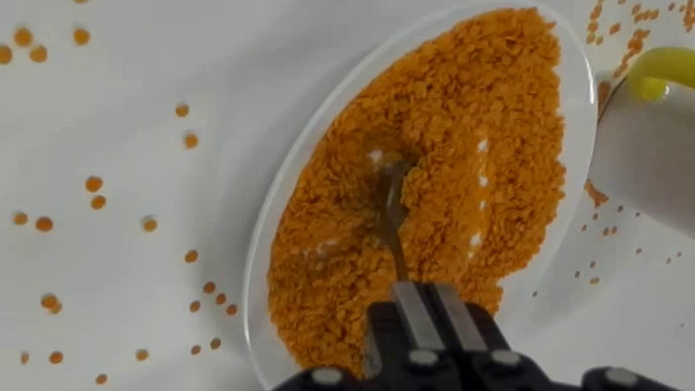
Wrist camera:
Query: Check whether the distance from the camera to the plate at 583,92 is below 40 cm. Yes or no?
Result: Yes.
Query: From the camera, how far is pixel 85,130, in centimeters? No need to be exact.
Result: It's about 18 cm away.
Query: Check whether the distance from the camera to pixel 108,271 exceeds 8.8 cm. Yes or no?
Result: Yes.
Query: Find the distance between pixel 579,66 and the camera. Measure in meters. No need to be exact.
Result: The camera is 0.29 m from pixel 579,66.
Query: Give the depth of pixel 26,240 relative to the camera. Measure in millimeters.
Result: Its depth is about 186 mm.
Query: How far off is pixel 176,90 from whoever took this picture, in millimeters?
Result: The camera is 198 mm from pixel 176,90.
